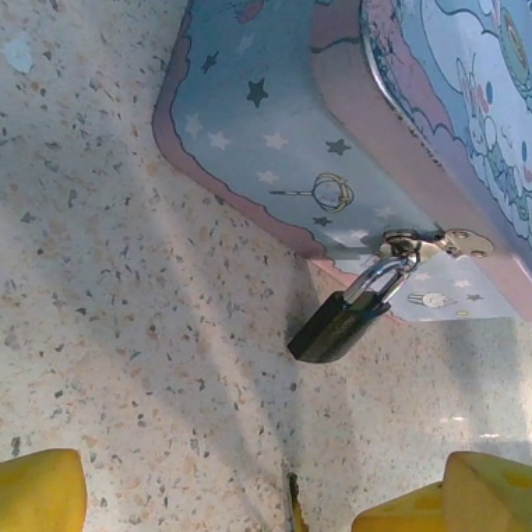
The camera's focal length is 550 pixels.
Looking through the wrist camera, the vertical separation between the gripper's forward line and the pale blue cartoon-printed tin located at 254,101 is 2.0 inches up.
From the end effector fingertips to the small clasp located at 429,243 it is 4.5 inches.
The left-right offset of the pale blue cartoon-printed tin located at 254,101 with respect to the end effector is 0.1 inches left.
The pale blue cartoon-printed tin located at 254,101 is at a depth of 5.4 inches.
